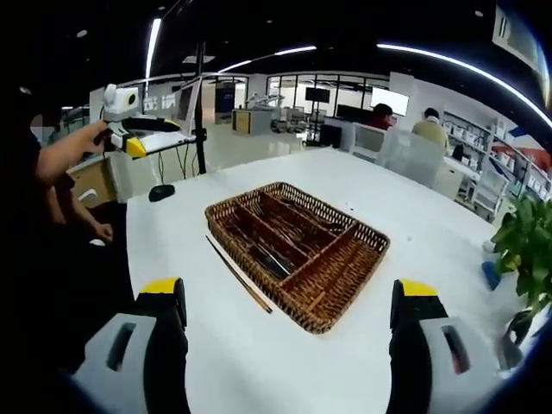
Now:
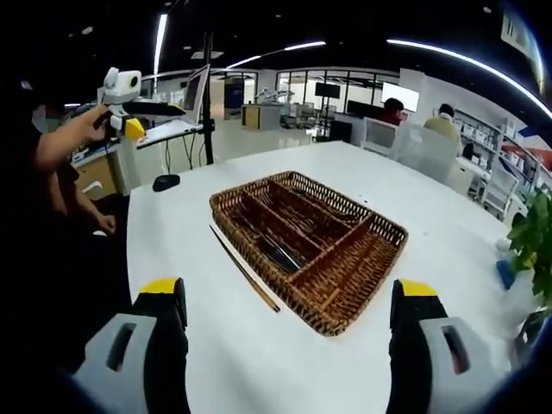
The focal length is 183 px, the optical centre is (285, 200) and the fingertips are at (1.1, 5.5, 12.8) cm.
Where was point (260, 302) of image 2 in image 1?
[254, 305]
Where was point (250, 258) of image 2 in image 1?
[244, 265]
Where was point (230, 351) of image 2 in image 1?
[227, 352]
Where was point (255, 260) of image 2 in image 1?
[249, 267]
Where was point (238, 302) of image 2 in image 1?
[234, 305]
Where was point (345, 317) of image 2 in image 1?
[330, 317]
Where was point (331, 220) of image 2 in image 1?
[318, 229]
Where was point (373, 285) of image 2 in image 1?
[355, 288]
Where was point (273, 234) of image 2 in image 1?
[265, 242]
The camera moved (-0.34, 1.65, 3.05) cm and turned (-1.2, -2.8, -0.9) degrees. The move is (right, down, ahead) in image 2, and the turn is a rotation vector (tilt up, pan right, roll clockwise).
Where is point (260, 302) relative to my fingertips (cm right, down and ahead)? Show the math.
In image 1: (254, 305)
Lens distortion: too large to triangulate
Estimated depth ≈ 23.5 cm
Right of the camera ≈ -3.7 cm
Down from the camera ≈ 14.9 cm
From the fingertips = (right, down, depth) − fingertips = (-3.7, 14.9, 23.5) − (1.1, 5.5, 12.8) = (-4.8, 9.4, 10.7) cm
Would closing now pinch that exact spot? no
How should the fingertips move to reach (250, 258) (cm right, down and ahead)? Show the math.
In image 1: (244, 265)
Lens distortion: small
Corrected for the turn = (244, 265) rotated by (1.2, 2.8, 0.9) degrees = (253, 260)
Disparity in x = 253 − 250 = 3 px, too small to triangulate
Estimated depth ≈ 28.1 cm
Right of the camera ≈ -5.7 cm
Down from the camera ≈ 9.3 cm
From the fingertips = (right, down, depth) − fingertips = (-5.7, 9.3, 28.1) − (1.1, 5.5, 12.8) = (-6.8, 3.8, 15.3) cm
Would closing now pinch that exact spot? no
